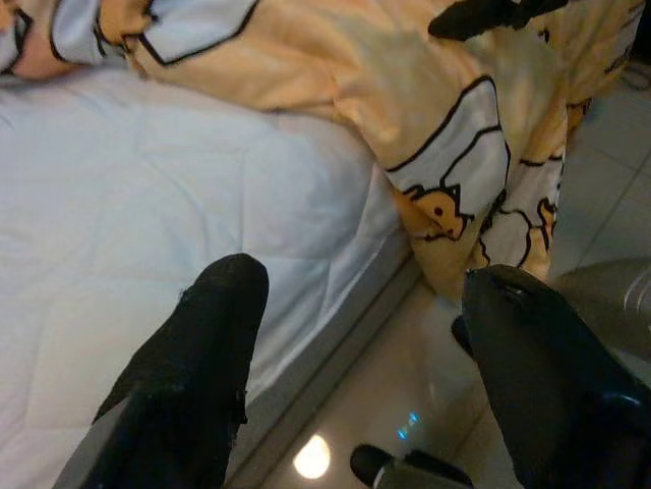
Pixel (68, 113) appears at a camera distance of 37.7 centimetres.
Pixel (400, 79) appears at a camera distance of 33.5 centimetres.
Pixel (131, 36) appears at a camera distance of 34.3 centimetres.
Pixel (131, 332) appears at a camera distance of 30.8 centimetres.
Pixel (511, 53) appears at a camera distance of 40.4 centimetres.
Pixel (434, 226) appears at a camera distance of 44.0 centimetres.
